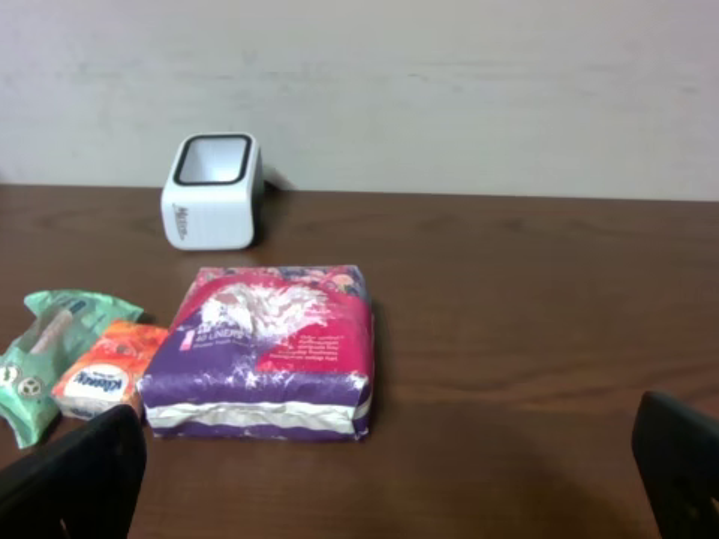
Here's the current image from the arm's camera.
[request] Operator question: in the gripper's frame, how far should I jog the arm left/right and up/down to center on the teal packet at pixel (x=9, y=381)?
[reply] 22.2 cm to the left, then 11.1 cm down
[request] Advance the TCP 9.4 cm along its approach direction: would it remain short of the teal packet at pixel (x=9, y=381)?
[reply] yes
